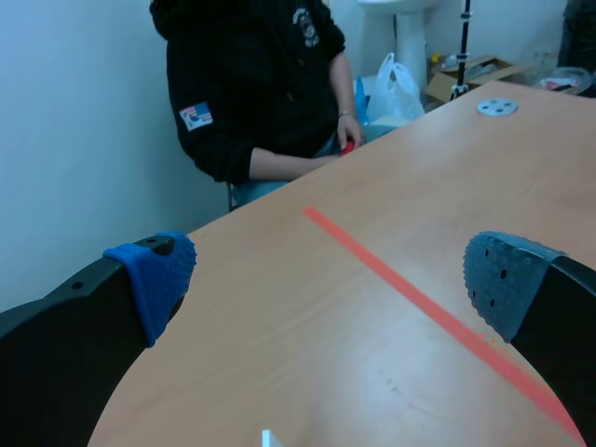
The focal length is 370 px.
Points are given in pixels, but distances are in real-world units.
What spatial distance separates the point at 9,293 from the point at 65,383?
2.855 ft

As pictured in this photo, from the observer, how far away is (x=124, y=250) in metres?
0.092

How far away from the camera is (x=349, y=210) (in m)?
0.573

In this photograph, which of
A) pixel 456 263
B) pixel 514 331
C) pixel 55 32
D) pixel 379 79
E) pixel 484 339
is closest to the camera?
pixel 514 331

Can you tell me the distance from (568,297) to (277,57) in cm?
91.5

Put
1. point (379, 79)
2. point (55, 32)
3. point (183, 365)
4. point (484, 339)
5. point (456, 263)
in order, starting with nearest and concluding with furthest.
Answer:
point (484, 339), point (183, 365), point (456, 263), point (55, 32), point (379, 79)

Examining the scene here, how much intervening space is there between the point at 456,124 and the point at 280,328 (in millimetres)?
541

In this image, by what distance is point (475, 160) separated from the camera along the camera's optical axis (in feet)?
1.998

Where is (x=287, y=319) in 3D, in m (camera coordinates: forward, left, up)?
(0.436, 0.016, -0.107)

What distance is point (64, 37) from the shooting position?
72.7 cm

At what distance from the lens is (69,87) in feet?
2.470

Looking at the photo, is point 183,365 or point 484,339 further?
point 183,365

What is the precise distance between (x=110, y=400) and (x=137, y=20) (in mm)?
826

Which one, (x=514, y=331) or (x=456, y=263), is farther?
(x=456, y=263)

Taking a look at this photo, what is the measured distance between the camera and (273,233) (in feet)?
1.858

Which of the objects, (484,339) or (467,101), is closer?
(484,339)

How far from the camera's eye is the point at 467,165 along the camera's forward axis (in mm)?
604

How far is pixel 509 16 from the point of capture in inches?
80.78

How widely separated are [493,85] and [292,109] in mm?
467

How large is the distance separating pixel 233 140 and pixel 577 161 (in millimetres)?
684

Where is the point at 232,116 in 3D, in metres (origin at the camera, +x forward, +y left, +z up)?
(0.892, 0.168, 0.278)

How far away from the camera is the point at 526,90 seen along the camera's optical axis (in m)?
0.761

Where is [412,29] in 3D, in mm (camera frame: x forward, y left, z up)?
(2058, -630, 1144)
